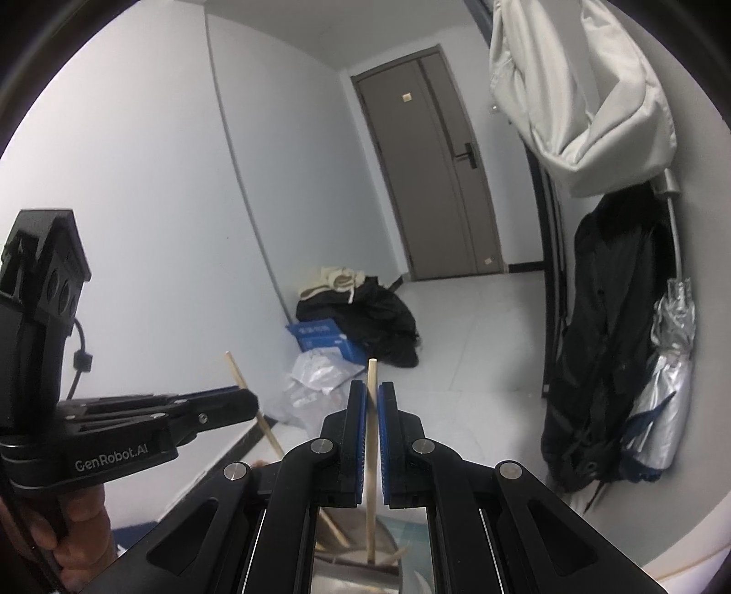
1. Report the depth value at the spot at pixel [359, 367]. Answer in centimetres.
~126.7 centimetres
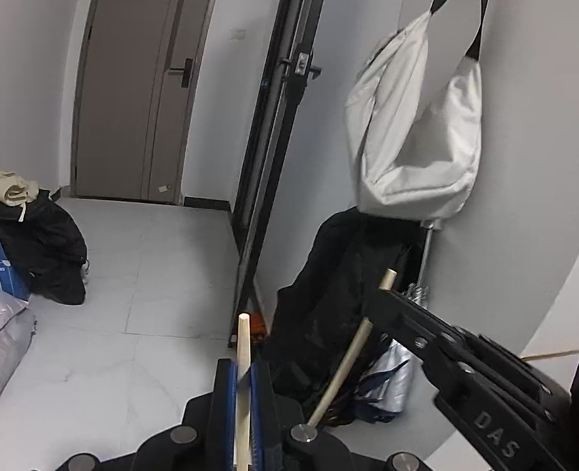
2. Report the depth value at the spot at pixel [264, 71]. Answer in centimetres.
~187.1 centimetres
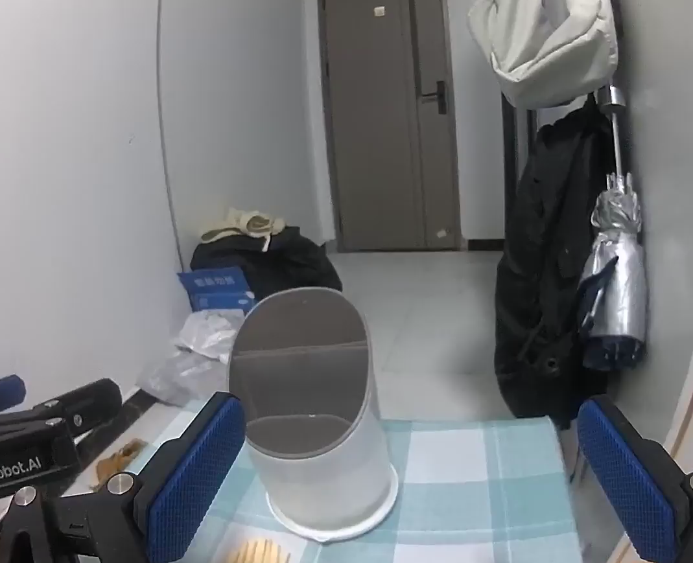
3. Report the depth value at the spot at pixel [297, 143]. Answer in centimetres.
~231.7 centimetres
